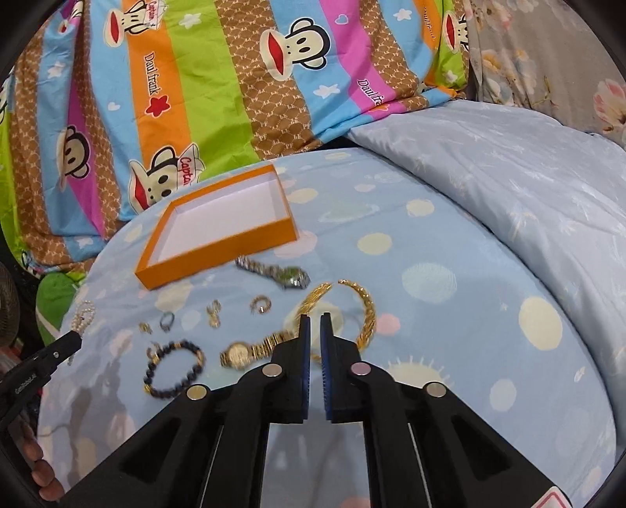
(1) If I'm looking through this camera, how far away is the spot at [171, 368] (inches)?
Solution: 6.9 inches
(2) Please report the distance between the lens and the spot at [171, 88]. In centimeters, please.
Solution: 41.8 centimeters
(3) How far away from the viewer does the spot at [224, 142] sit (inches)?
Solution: 19.2 inches
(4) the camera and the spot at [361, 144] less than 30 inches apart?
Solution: yes
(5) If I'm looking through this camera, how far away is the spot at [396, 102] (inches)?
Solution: 20.2 inches
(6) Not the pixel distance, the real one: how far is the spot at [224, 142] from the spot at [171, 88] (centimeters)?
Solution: 23.8 centimeters
